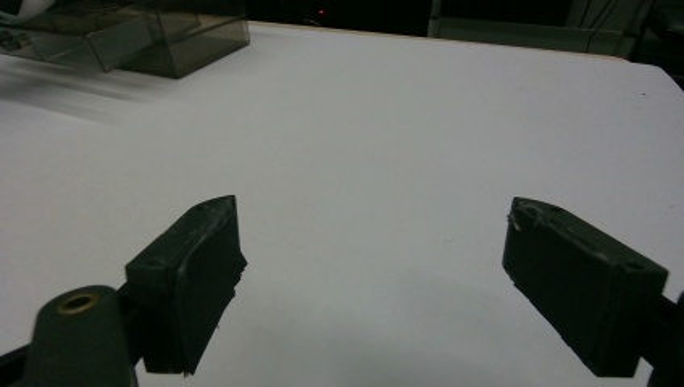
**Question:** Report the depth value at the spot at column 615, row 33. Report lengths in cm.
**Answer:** 107.9

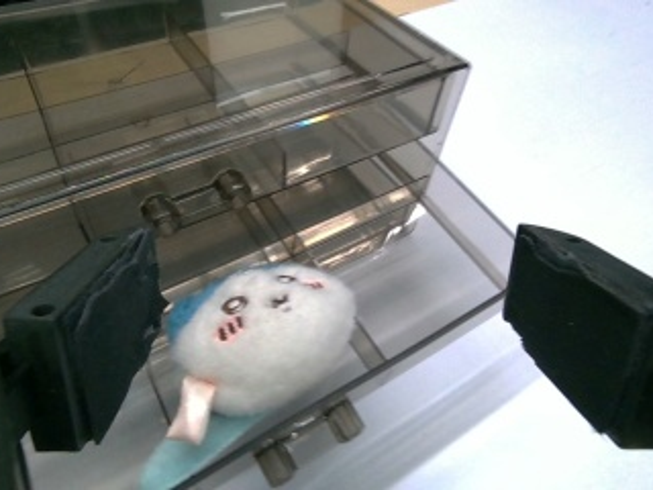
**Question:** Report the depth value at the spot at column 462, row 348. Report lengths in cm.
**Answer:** 21.4

